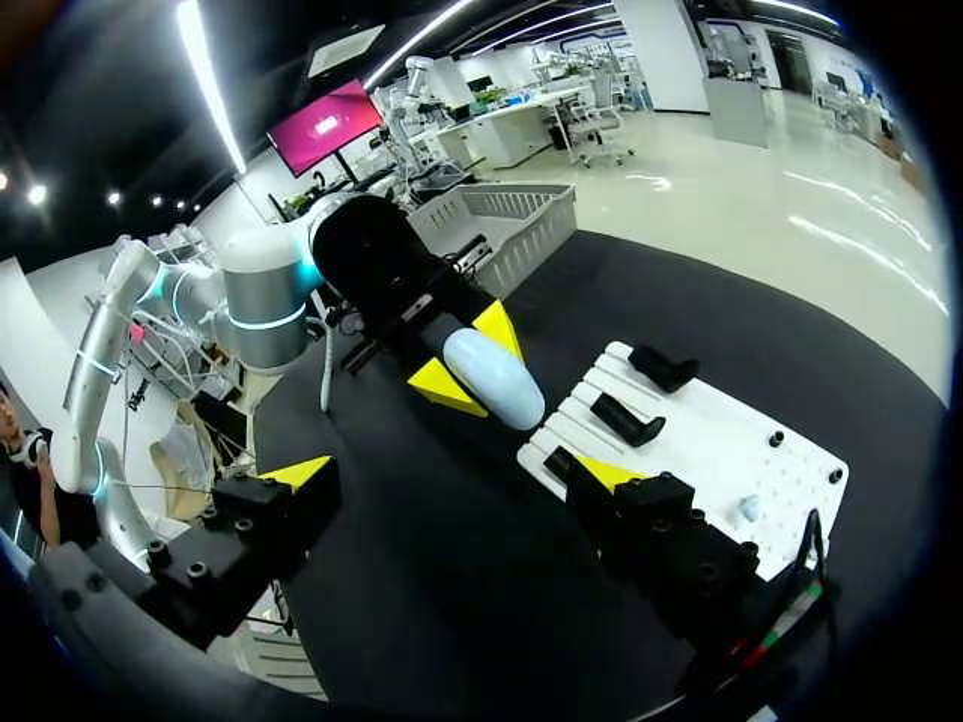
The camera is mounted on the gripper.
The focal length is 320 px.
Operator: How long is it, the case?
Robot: 5.7 centimeters
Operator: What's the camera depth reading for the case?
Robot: 13.2 centimeters
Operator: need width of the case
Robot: 2.5 centimeters
